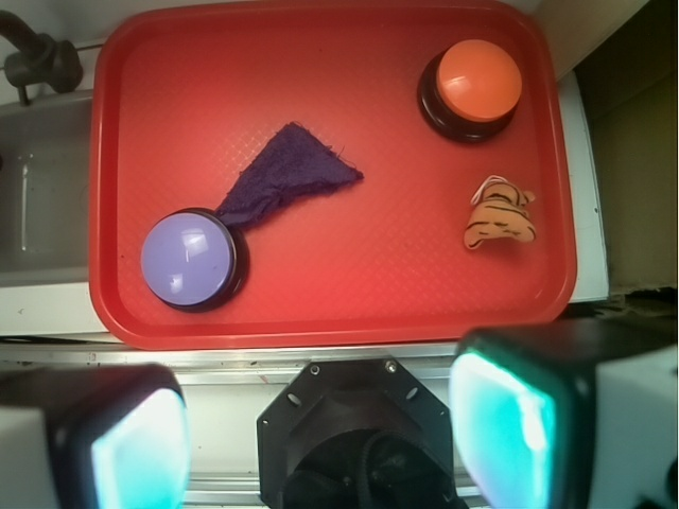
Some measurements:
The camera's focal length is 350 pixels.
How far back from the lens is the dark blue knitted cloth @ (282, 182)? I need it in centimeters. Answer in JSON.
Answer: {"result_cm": 28.1}
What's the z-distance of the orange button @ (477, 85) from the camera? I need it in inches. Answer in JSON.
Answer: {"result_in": 10.7}
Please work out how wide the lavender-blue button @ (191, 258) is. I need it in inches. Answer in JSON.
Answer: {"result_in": 2.9}
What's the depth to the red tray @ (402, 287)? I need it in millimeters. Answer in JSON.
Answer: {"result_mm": 298}
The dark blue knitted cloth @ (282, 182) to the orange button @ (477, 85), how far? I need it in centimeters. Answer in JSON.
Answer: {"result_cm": 17.6}
